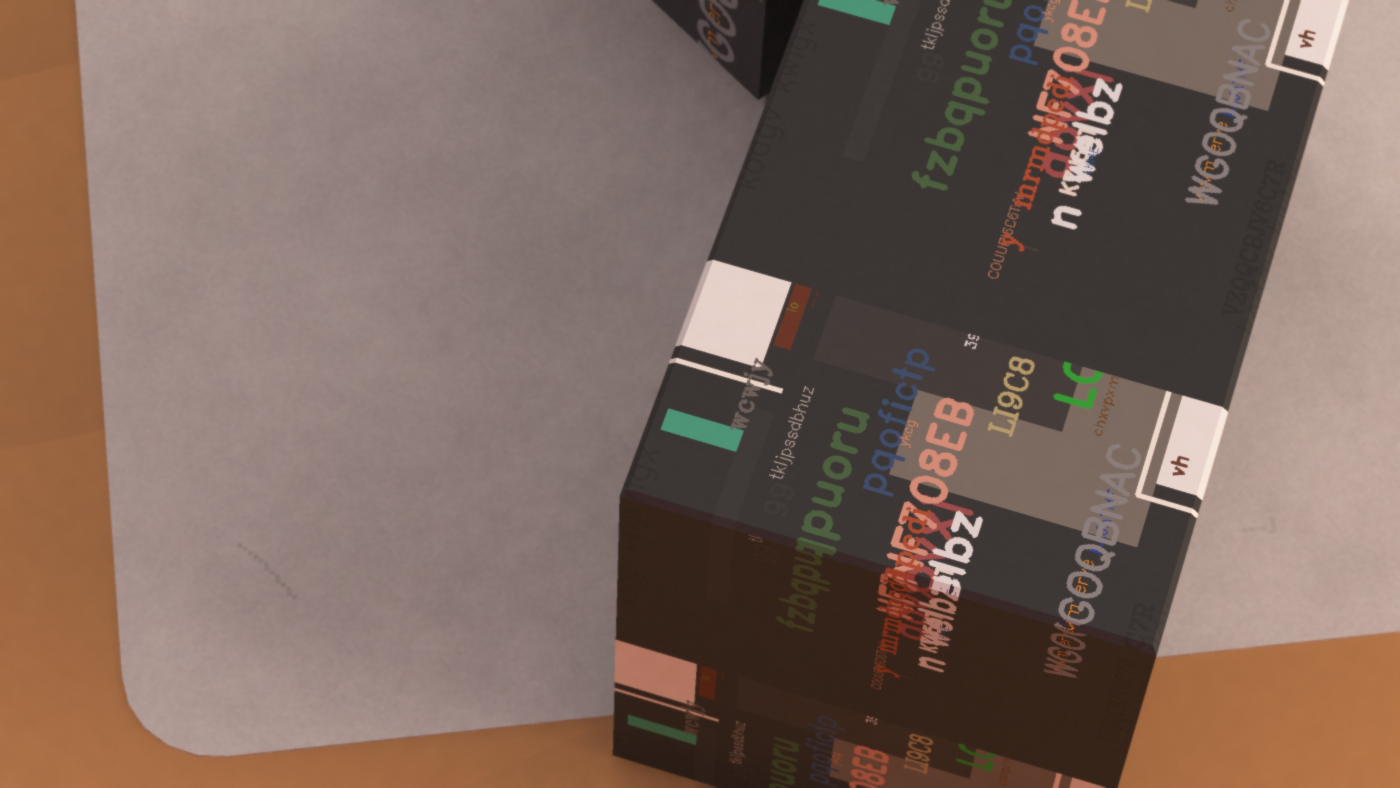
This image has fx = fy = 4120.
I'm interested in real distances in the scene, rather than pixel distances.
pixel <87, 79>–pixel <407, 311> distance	6.1cm
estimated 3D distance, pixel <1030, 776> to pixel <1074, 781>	0.6cm
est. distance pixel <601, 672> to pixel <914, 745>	5.6cm
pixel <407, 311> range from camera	58.1cm
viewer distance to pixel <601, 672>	55.5cm
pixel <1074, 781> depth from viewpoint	51.0cm
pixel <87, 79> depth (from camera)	59.8cm
